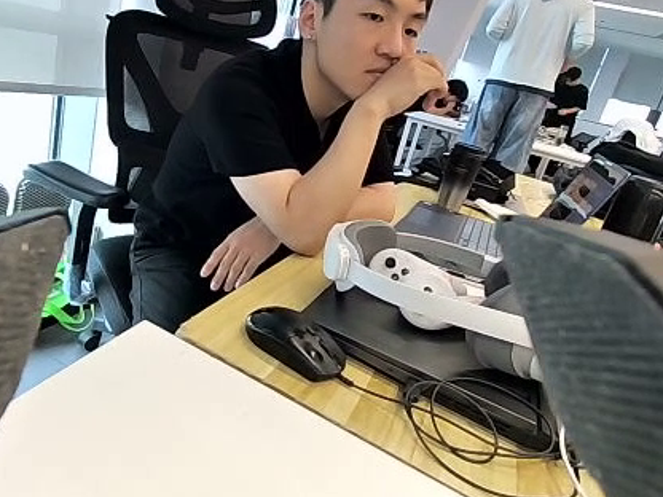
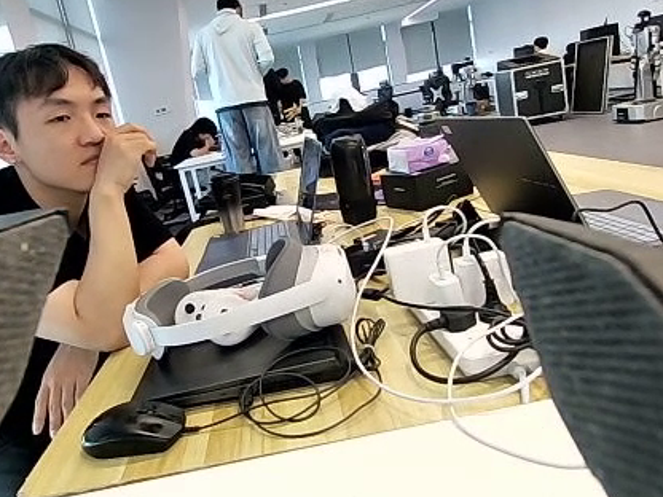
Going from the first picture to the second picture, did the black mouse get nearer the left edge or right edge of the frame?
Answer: left edge
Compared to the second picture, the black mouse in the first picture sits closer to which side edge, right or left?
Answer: right
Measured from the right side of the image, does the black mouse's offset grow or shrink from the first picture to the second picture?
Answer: grow
